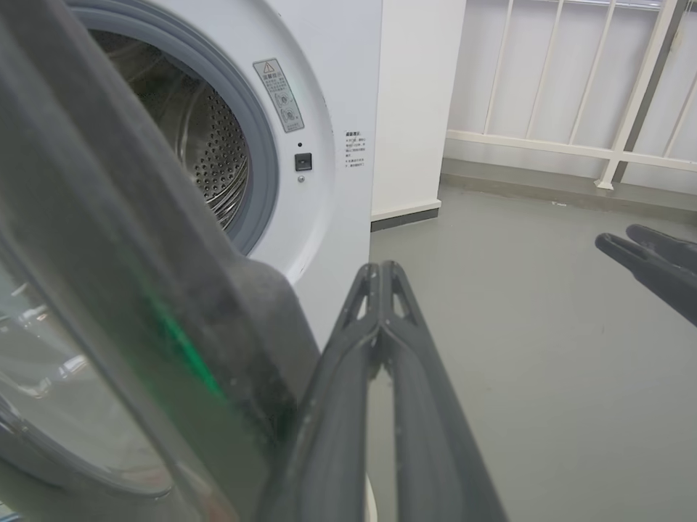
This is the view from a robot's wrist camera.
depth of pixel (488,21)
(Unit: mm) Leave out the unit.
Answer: 1446
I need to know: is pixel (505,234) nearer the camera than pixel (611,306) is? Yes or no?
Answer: No.
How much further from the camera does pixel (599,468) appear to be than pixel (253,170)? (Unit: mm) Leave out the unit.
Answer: 140
